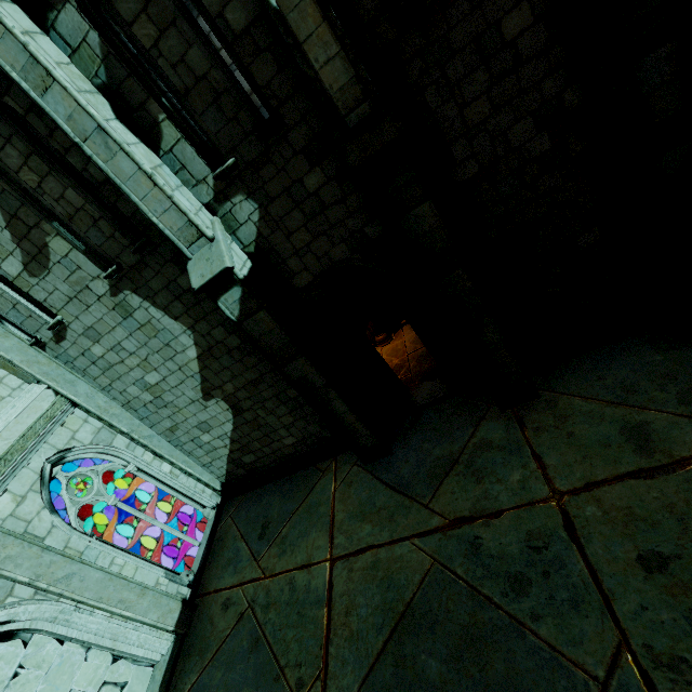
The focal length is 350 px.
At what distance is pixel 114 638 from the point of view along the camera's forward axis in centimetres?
682

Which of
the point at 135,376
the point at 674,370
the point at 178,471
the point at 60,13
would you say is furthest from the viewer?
the point at 178,471

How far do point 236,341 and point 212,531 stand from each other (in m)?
5.64

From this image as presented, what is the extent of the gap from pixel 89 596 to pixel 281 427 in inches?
185

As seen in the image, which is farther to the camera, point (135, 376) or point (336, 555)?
point (135, 376)

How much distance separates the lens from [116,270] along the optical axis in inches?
255

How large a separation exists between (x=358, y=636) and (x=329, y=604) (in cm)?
81

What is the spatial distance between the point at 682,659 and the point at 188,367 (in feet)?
28.4

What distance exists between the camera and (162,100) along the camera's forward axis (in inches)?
196

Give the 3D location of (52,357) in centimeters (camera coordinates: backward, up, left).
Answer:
(-783, -26, 664)

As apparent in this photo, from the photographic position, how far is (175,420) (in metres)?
8.79

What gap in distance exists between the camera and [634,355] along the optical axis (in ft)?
19.9

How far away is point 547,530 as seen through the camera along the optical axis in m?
5.05

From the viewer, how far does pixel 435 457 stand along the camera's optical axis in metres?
6.99

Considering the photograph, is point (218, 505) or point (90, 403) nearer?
point (90, 403)

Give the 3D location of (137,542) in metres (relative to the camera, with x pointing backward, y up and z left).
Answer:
(-8.26, -4.68, 4.97)

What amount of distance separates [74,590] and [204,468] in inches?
146

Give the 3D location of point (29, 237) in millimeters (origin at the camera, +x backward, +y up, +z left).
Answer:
(-6230, 1957, 5695)

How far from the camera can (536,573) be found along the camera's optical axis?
4.78 metres

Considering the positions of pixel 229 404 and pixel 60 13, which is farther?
pixel 229 404

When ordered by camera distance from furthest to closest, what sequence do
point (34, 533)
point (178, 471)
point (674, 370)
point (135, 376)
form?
point (178, 471)
point (135, 376)
point (34, 533)
point (674, 370)

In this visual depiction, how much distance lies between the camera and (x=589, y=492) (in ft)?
16.6

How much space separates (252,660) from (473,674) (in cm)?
413
